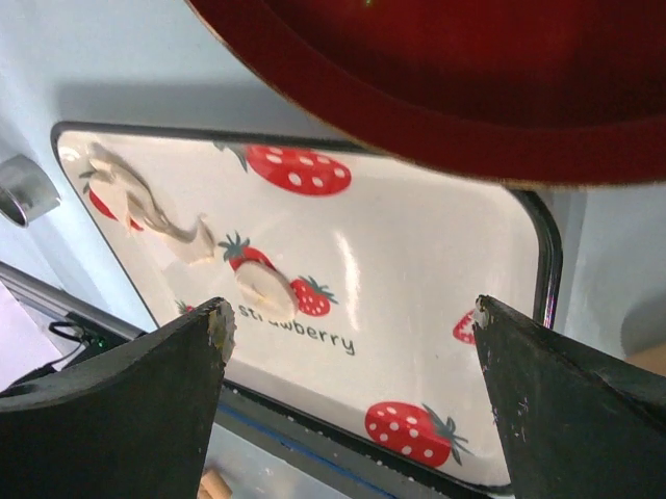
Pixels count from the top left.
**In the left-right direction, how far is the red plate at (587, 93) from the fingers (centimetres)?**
Right 8 centimetres

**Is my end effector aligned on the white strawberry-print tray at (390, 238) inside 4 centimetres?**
No

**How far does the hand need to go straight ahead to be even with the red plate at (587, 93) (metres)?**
0.05 metres

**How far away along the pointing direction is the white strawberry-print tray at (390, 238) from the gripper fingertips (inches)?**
3 inches

